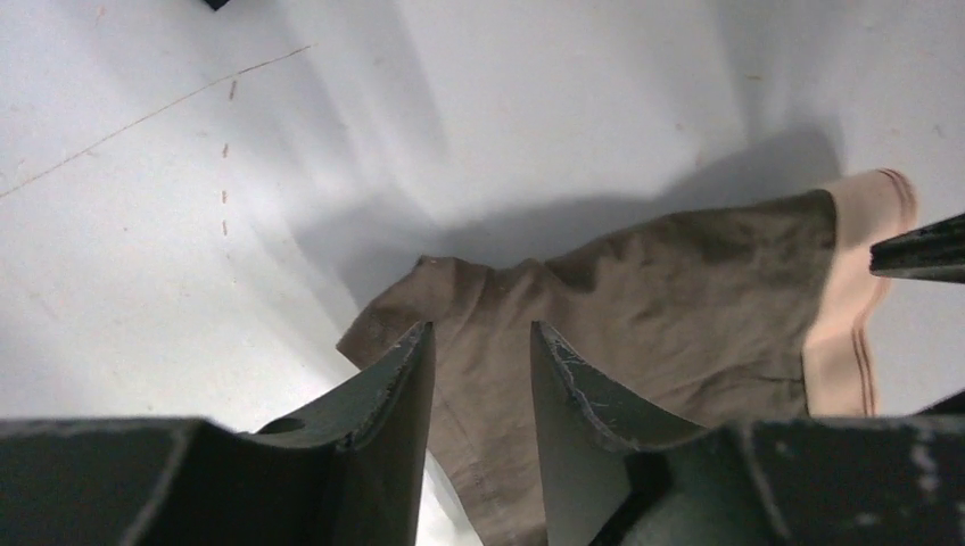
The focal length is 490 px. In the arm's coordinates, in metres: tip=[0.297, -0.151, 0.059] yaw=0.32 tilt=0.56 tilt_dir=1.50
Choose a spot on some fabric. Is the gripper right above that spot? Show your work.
Fabric: at (689, 302)
Where the gripper would land: (458, 288)
Offset right in the image ≈ 0.098 m
Offset up in the image ≈ -0.015 m
Image right, in the arm's axes = (cos(yaw), sin(yaw)) = (cos(0.32), sin(0.32)) = (0.949, 0.315)
Image up, in the arm's axes = (-sin(yaw), cos(yaw)) = (-0.315, 0.949)
Move = offset right × image right + offset up × image up = 0.098 × (0.949, 0.315) + (-0.015) × (-0.315, 0.949) = (0.098, 0.017) m
Target = tip + move = (0.297, -0.151) + (0.098, 0.017) = (0.395, -0.134) m
Length of the move = √(0.098² + 0.017²) = 0.099 m
Lined up (within 0.02 m)? 0.099 ≥ 0.02, so no
